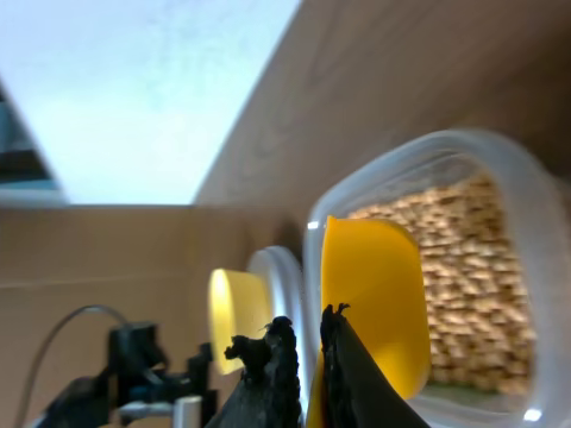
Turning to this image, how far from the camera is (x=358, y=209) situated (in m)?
0.22

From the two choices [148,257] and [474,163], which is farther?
[148,257]

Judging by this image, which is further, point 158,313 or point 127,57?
point 158,313

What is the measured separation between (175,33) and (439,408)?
0.49 meters

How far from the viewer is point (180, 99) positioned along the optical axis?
24.97 inches

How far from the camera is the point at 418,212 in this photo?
19.2 cm

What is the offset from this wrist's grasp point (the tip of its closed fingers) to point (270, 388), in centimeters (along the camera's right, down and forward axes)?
(-0.5, -0.4, -2.7)

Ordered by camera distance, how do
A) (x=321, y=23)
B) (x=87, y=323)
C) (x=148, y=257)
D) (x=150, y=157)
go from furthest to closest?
(x=148, y=257)
(x=87, y=323)
(x=150, y=157)
(x=321, y=23)

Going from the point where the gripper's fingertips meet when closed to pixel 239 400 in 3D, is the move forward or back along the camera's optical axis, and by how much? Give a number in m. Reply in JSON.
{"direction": "back", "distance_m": 0.031}

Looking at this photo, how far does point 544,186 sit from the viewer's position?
0.371ft

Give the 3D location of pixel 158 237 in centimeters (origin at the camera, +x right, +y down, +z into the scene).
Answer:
(-38.9, 7.1, 119.7)

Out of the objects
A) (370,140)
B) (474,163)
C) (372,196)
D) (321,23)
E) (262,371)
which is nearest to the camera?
(262,371)

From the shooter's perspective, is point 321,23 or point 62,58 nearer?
point 321,23

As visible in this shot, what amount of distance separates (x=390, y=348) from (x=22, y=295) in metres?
1.20

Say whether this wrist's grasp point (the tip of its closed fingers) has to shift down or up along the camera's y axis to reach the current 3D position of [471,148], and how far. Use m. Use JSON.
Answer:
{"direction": "up", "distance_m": 0.057}

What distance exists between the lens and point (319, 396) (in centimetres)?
6.4

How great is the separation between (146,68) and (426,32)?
16.65 inches

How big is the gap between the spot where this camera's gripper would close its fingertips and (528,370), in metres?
0.10

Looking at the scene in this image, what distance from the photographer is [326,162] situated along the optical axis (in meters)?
0.39

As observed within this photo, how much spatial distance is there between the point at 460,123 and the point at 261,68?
0.40 meters

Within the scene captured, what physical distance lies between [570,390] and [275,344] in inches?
3.60

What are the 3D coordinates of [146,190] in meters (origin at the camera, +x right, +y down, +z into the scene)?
(-0.381, -0.064, 1.072)

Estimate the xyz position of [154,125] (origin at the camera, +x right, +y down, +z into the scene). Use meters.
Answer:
(-0.241, -0.163, 0.714)

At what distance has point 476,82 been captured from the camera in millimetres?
215

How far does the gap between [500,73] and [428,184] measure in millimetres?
80

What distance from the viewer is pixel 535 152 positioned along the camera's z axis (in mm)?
183

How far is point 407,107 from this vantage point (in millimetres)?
271
